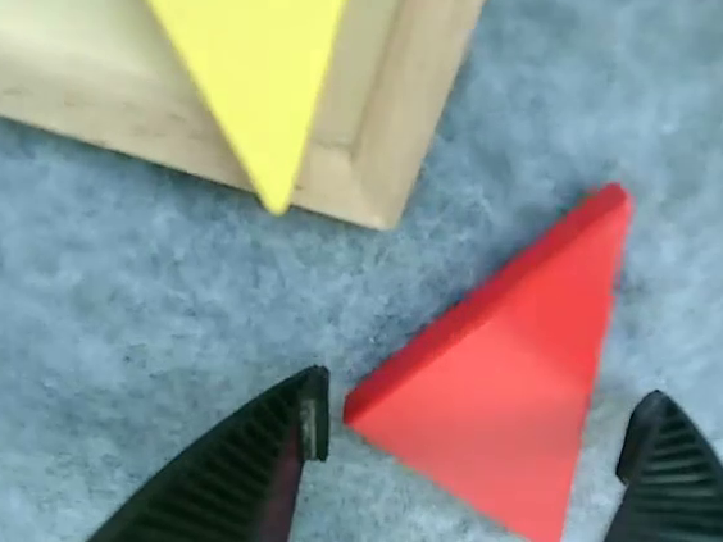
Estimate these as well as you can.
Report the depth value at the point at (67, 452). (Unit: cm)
Around 13.8 centimeters.

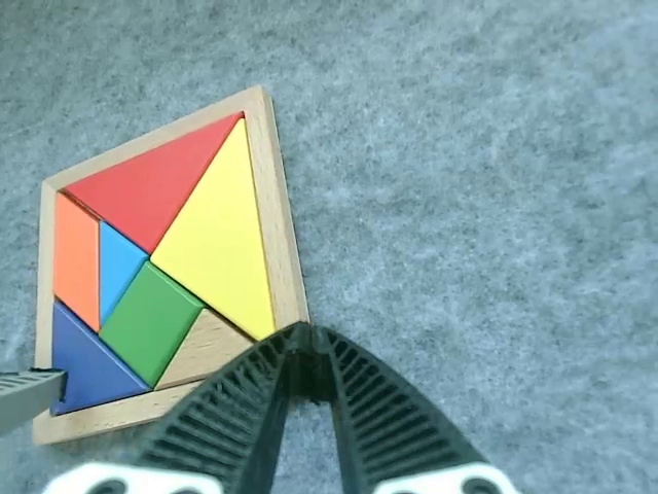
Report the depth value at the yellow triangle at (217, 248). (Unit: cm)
Around 17.1 centimeters.

